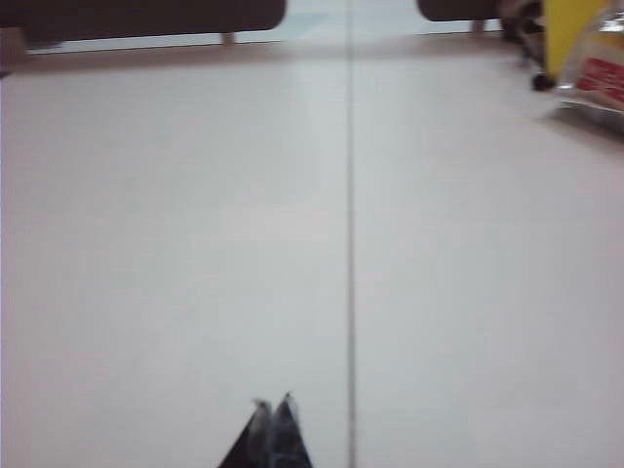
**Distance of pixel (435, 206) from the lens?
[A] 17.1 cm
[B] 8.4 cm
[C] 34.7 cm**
[C]

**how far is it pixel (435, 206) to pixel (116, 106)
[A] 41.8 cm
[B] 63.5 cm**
[A]

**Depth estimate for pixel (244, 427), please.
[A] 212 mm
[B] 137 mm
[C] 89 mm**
[A]

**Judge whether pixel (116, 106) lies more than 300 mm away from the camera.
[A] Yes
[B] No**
[A]

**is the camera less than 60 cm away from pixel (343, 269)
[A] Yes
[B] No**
[A]

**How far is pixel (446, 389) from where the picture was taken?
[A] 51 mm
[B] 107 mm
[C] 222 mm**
[C]

